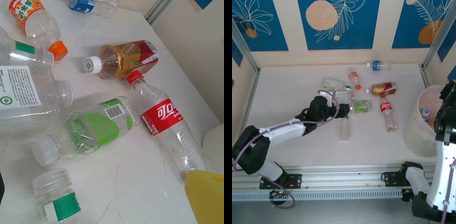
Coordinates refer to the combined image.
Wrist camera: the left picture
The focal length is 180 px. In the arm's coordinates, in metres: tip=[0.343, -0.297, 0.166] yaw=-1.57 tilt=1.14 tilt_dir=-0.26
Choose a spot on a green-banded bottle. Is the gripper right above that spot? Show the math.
Green-banded bottle: pixel (55, 196)
Where the gripper would land: (30, 213)
Gap right in the image ≈ 0.013 m
Gap up in the image ≈ 0.011 m
Image right, in the arm's axes = (cos(yaw), sin(yaw)) = (cos(-1.57), sin(-1.57)) = (0.001, -1.000)
Image up, in the arm's axes = (-sin(yaw), cos(yaw)) = (1.000, 0.001)
Move = gap right × image right + gap up × image up = 0.013 × (0.001, -1.000) + 0.011 × (1.000, 0.001) = (0.011, -0.013) m
New position = tip + move = (0.343, -0.297) + (0.011, -0.013) = (0.354, -0.310) m
Distance to move = √(0.011² + (-0.013)²) = 0.017 m
Lined up (within 0.02 m)? 0.017 < 0.02, so yes
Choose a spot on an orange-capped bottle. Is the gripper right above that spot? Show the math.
Orange-capped bottle: pixel (37, 24)
Where the gripper would land: (30, 213)
Gap right in the image ≈ -0.050 m, after correcting for the viewing angle (in raw pixels, the point is right of the landing spot)
Gap up in the image ≈ 0.260 m
Image right, in the arm's axes = (cos(yaw), sin(yaw)) = (cos(-1.57), sin(-1.57)) = (0.001, -1.000)
Image up, in the arm's axes = (-sin(yaw), cos(yaw)) = (1.000, 0.001)
Move = gap right × image right + gap up × image up = -0.050 × (0.001, -1.000) + 0.260 × (1.000, 0.001) = (0.260, 0.050) m
New position = tip + move = (0.343, -0.297) + (0.260, 0.050) = (0.603, -0.247) m
Distance to move = √(0.260² + 0.050²) = 0.265 m
Lined up (within 0.02 m)? 0.265 ≥ 0.02, so no
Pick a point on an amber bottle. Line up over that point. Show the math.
Amber bottle: pixel (123, 58)
Where the gripper would land: (30, 213)
Gap right in the image ≈ 0.106 m
Gap up in the image ≈ 0.247 m
Image right, in the arm's axes = (cos(yaw), sin(yaw)) = (cos(-1.57), sin(-1.57)) = (0.001, -1.000)
Image up, in the arm's axes = (-sin(yaw), cos(yaw)) = (1.000, 0.001)
Move = gap right × image right + gap up × image up = 0.106 × (0.001, -1.000) + 0.247 × (1.000, 0.001) = (0.247, -0.106) m
New position = tip + move = (0.343, -0.297) + (0.247, -0.106) = (0.590, -0.403) m
Distance to move = √(0.247² + (-0.106)²) = 0.269 m
Lined up before moving (within 0.02 m)? 0.269 ≥ 0.02, so no
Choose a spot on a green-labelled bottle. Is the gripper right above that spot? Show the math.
Green-labelled bottle: pixel (90, 128)
Where the gripper would land: (30, 213)
Gap right in the image ≈ 0.044 m
Gap up in the image ≈ 0.089 m
Image right, in the arm's axes = (cos(yaw), sin(yaw)) = (cos(-1.57), sin(-1.57)) = (0.001, -1.000)
Image up, in the arm's axes = (-sin(yaw), cos(yaw)) = (1.000, 0.001)
Move = gap right × image right + gap up × image up = 0.044 × (0.001, -1.000) + 0.089 × (1.000, 0.001) = (0.089, -0.044) m
New position = tip + move = (0.343, -0.297) + (0.089, -0.044) = (0.432, -0.341) m
Distance to move = √(0.089² + (-0.044)²) = 0.099 m
Lined up (within 0.02 m)? 0.099 ≥ 0.02, so no
